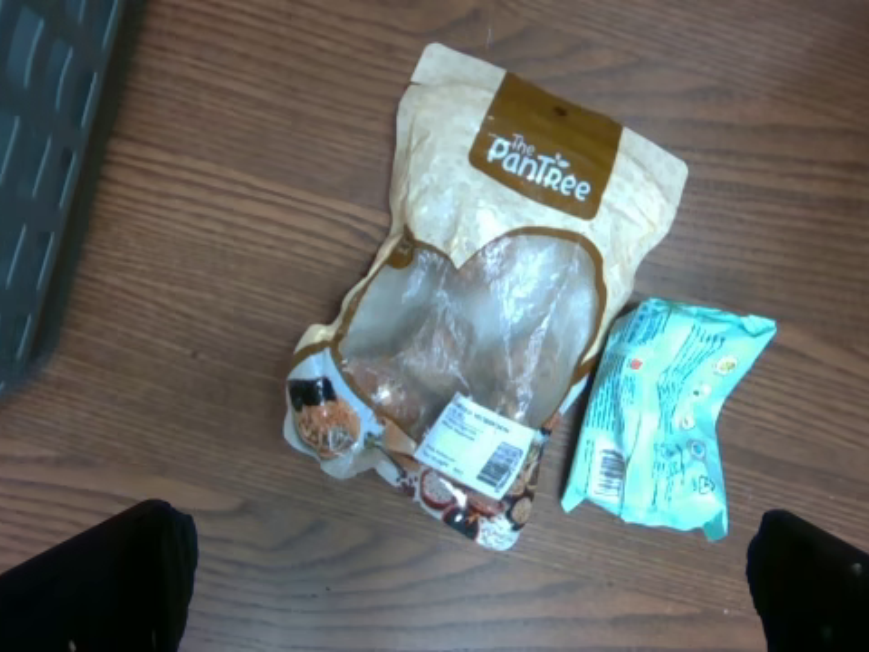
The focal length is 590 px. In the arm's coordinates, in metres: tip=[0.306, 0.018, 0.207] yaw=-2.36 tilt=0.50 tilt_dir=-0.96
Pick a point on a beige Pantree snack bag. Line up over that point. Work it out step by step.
Beige Pantree snack bag: at (435, 381)
Where the gripper would land: (427, 413)
Offset right in the image ~ 0.003 m
Offset up in the image ~ 0.016 m
Image right, in the arm's axes = (cos(yaw), sin(yaw)) = (cos(-2.36), sin(-2.36)) = (-0.710, -0.704)
Image up, in the arm's axes = (-sin(yaw), cos(yaw)) = (0.704, -0.710)
Move = offset right * image right + offset up * image up = 0.003 * (-0.710, -0.704) + 0.016 * (0.704, -0.710) = (0.009, -0.013) m
New position = tip + move = (0.306, 0.018) + (0.009, -0.013) = (0.315, 0.005) m
Length of the move = sqrt(0.009**2 + (-0.013)**2) = 0.016 m
Lined up before moving (within 0.02 m)? 0.016 < 0.02, so yes
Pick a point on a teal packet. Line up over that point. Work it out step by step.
Teal packet: at (685, 350)
Where the gripper would land: (427, 413)
Offset right in the image ~ 0.124 m
Offset up in the image ~ 0.031 m
Image right, in the arm's axes = (cos(yaw), sin(yaw)) = (cos(-2.36), sin(-2.36)) = (-0.710, -0.704)
Image up, in the arm's axes = (-sin(yaw), cos(yaw)) = (0.704, -0.710)
Move = offset right * image right + offset up * image up = 0.124 * (-0.710, -0.704) + 0.031 * (0.704, -0.710) = (-0.066, -0.109) m
New position = tip + move = (0.306, 0.018) + (-0.066, -0.109) = (0.240, -0.091) m
Length of the move = sqrt((-0.066)**2 + (-0.109)**2) = 0.127 m
Lined up before moving (within 0.02 m)? 0.127 >= 0.02, so no
